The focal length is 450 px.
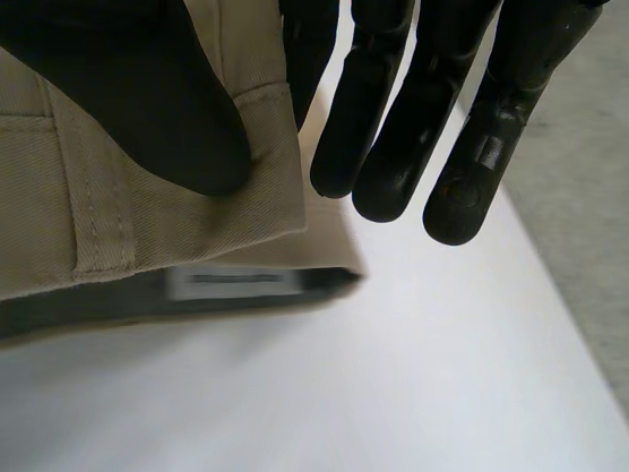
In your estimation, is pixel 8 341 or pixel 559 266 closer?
pixel 8 341

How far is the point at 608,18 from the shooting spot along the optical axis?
19.06 inches

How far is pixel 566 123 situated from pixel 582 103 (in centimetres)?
2.7

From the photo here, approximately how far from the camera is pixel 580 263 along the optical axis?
0.554 m

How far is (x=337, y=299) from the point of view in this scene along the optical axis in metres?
0.264

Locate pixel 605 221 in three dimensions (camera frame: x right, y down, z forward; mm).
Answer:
(349, -18, 528)

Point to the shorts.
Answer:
(127,224)

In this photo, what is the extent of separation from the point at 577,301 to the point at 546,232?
0.095m

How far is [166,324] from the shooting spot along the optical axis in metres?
0.188

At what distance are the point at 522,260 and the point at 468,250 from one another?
13.2 cm

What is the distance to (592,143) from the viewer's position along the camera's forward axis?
1.701 ft

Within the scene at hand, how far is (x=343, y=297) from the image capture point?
10.56 inches

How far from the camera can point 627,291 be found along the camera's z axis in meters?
0.530

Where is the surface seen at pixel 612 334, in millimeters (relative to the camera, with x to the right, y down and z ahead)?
(371, 123, 549)

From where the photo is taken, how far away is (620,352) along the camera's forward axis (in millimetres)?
548

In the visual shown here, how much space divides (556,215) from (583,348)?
169 mm
